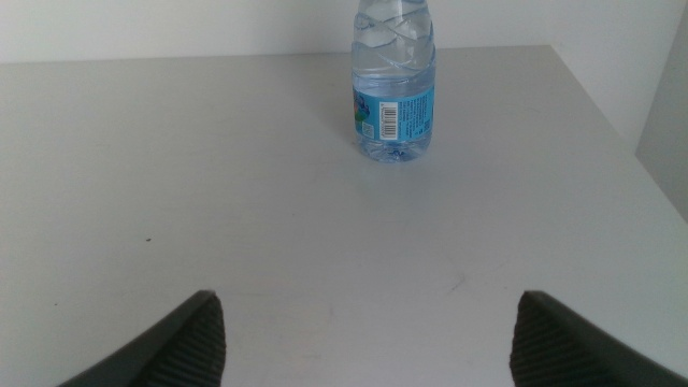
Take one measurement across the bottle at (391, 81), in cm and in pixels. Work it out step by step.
True size ~ 6.4 cm
Endpoints: (352, 81), (434, 81)
Size in the image = 434 - 352 = 82 px
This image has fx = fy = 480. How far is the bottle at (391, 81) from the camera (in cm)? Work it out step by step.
Distance from the camera = focal length * true size / size in the image = 480 * 6.4 / 82 = 37.5 cm
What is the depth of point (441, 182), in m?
0.388
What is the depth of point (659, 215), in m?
0.341
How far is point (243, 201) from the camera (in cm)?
38.0
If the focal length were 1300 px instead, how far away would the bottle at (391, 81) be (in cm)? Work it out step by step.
Distance from the camera = focal length * true size / size in the image = 1300 * 6.4 / 82 = 101.5 cm
